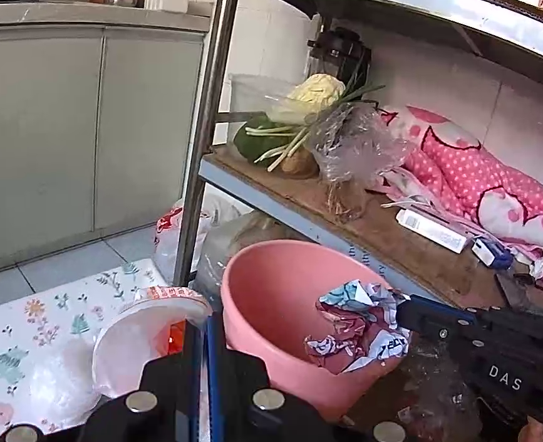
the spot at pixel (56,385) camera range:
23.3 centimeters
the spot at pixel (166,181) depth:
134.1 centimeters
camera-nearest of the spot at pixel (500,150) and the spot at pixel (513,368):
the spot at pixel (513,368)
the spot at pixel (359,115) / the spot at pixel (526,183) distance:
39.0 centimeters
